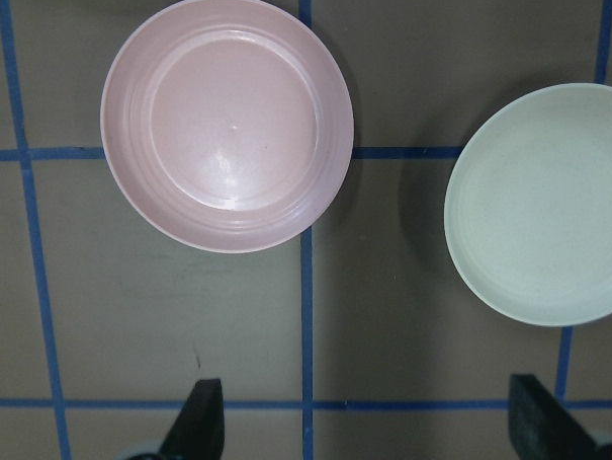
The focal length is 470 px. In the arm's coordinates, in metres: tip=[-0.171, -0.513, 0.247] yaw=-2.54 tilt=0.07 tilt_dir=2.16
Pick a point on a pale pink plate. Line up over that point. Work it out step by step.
Pale pink plate: pixel (228, 112)
Where the gripper would land: (342, 228)
Offset right in the image ≈ -0.095 m
Offset up in the image ≈ 0.102 m
Image right, in the arm's axes = (cos(yaw), sin(yaw)) = (cos(-2.54), sin(-2.54)) = (-0.824, -0.566)
Image up, in the arm's axes = (-sin(yaw), cos(yaw)) = (0.566, -0.824)
Move = offset right · image right + offset up · image up = -0.095 · (-0.824, -0.566) + 0.102 · (0.566, -0.824) = (0.136, -0.030) m
Goal = tip + move = (-0.171, -0.513) + (0.136, -0.030) = (-0.035, -0.543) m
Distance to move = √(0.136² + (-0.030)²) = 0.139 m
Lined up before the move (within 0.02 m)? 0.139 ≥ 0.02, so no
